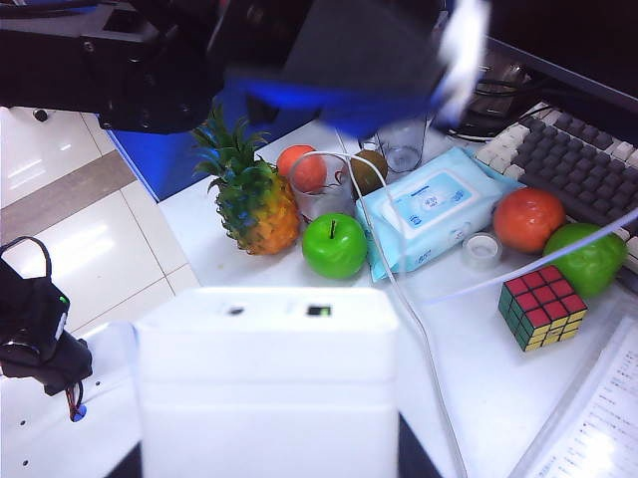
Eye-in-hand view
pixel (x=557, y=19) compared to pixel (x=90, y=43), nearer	Pixel (x=90, y=43).
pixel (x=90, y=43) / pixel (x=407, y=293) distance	16.5 inches.
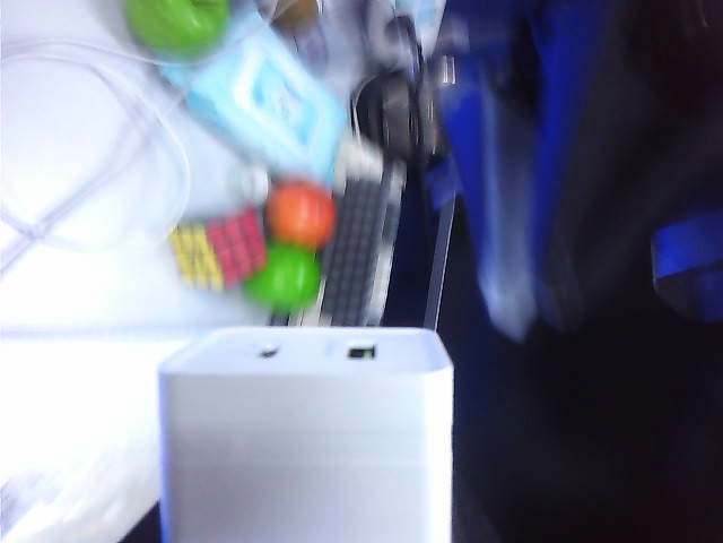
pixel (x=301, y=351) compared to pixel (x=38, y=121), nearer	Pixel (x=301, y=351).
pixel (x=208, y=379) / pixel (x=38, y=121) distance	15.9 inches.
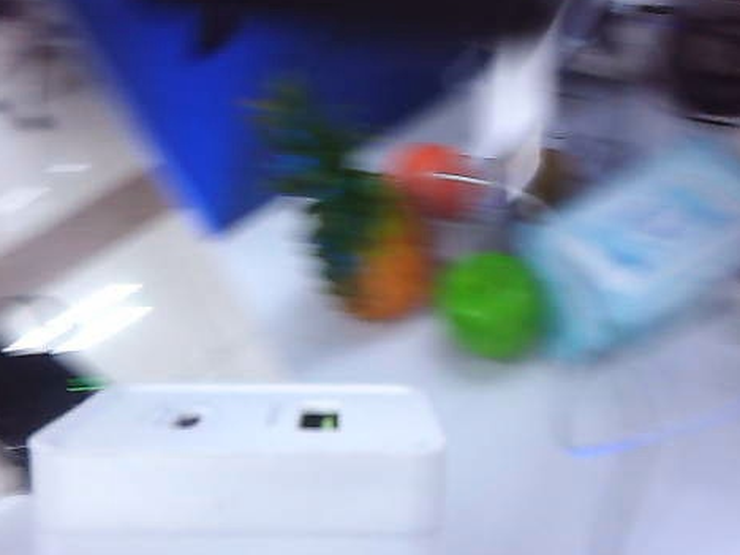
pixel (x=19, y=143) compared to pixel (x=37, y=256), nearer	Pixel (x=37, y=256).
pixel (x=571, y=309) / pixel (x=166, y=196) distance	69.7 inches.
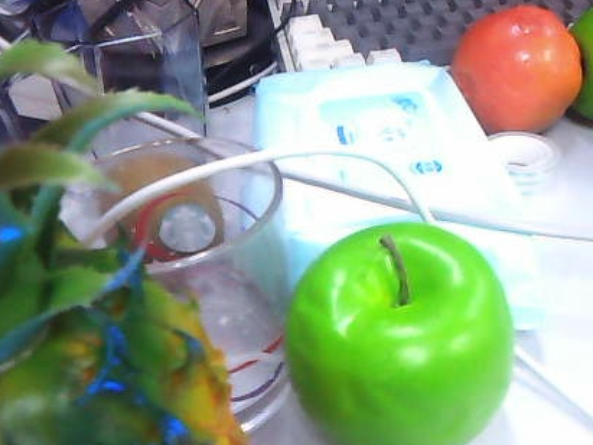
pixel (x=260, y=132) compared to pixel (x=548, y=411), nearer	Pixel (x=548, y=411).
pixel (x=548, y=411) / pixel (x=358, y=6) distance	12.6 inches.
